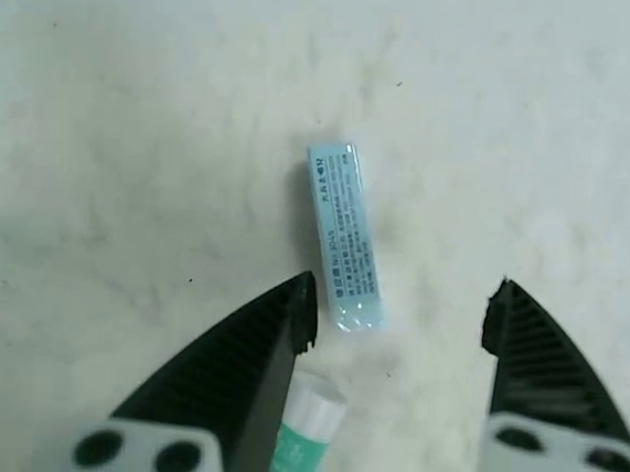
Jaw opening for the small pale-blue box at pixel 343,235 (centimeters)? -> 1.6 cm
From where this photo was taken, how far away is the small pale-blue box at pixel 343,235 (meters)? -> 0.163 m
